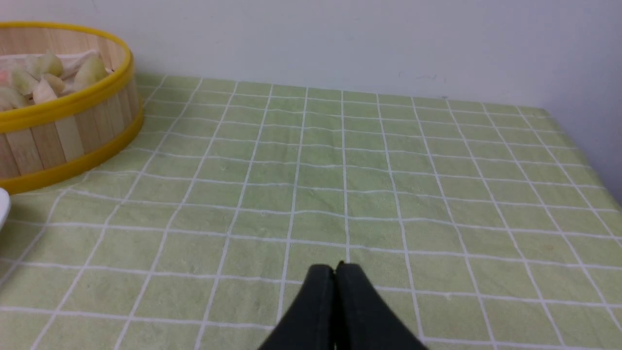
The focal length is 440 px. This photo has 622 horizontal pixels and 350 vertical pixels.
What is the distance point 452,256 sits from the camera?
353mm

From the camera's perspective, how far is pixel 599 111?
0.619 m

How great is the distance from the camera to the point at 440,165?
0.470 m

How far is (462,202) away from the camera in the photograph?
0.417 metres

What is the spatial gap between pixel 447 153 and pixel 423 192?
0.299 feet

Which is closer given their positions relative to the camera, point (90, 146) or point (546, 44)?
point (90, 146)

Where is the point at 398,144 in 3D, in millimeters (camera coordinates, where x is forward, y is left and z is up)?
(499, -88, 44)

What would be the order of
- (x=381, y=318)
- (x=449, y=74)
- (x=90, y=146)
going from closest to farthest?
(x=381, y=318), (x=90, y=146), (x=449, y=74)

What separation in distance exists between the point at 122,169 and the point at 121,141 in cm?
4.2

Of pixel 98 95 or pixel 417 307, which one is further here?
pixel 98 95

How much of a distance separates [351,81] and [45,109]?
374mm

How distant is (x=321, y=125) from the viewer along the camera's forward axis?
1.715ft

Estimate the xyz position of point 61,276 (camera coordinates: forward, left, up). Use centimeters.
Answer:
(30.9, 18.1, -6.6)

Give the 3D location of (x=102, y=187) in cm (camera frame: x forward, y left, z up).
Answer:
(39.0, 19.2, -0.4)

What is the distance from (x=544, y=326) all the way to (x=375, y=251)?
0.127 metres

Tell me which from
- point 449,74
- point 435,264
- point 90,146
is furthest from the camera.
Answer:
point 449,74

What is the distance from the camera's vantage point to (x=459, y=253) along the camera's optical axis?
356 millimetres

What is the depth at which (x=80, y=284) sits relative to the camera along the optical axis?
0.305 metres

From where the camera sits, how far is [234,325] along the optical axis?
28.3 cm

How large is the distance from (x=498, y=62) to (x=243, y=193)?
0.398 m

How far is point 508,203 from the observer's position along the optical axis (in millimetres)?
422

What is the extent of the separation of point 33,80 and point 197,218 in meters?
0.258
